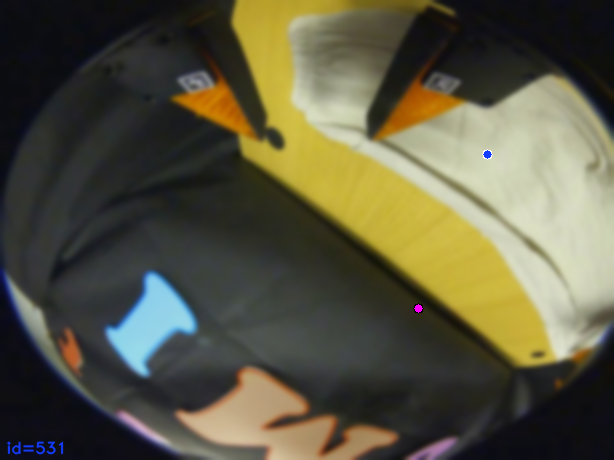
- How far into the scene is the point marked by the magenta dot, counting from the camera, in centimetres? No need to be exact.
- 37 centimetres
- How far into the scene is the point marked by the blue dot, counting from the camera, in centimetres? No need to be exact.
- 13 centimetres
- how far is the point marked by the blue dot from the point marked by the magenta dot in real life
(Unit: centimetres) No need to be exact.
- 37 centimetres
